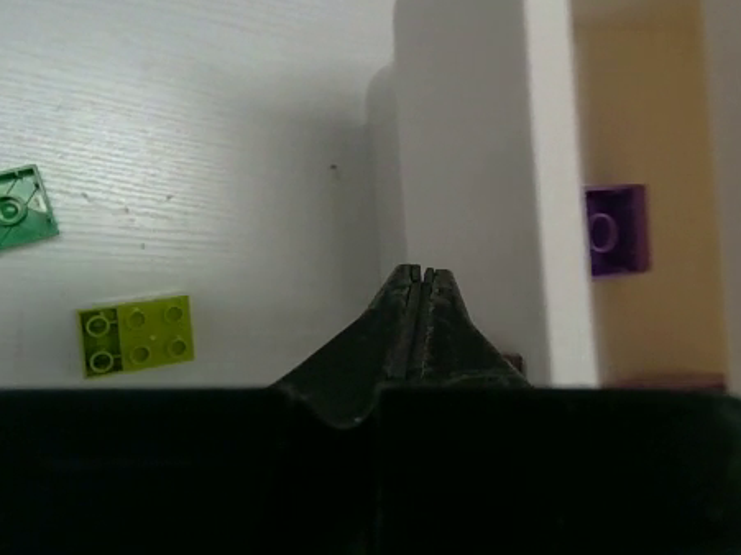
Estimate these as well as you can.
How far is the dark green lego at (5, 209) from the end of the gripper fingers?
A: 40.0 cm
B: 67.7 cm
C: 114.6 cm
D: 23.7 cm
D: 23.7 cm

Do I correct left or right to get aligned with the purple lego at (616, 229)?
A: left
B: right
B: right

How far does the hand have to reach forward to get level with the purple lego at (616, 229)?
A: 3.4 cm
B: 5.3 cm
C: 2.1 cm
B: 5.3 cm

